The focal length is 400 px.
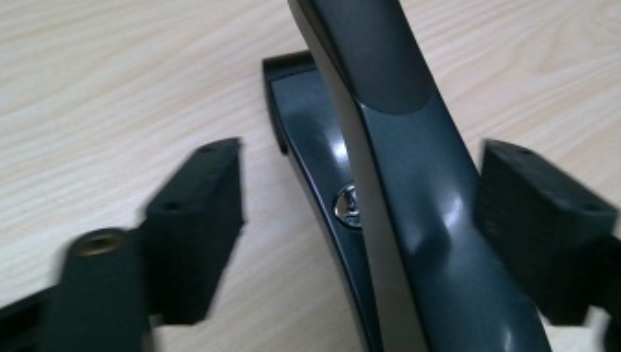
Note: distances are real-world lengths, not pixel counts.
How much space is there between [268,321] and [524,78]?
0.216 metres

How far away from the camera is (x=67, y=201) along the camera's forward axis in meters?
0.195

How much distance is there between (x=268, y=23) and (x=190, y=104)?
2.98 inches

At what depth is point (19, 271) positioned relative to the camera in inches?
7.11

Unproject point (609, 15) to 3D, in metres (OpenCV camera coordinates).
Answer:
(0.225, -0.121, 0.284)

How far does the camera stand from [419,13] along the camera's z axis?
26.8 centimetres

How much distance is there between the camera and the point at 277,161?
0.212m

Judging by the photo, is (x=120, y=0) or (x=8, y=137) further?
(x=120, y=0)

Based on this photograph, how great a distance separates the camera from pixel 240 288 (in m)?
0.184

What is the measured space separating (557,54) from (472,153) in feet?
0.370

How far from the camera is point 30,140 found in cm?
20.7

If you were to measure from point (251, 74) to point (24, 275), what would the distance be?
0.147 meters

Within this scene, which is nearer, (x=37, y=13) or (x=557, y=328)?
(x=557, y=328)

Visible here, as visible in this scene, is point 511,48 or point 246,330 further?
point 511,48

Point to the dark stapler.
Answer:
(386, 157)

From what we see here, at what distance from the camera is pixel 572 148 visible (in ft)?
0.754

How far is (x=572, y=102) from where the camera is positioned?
24.5cm

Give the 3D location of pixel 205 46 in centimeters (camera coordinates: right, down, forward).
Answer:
(-6.3, -7.7, 24.1)
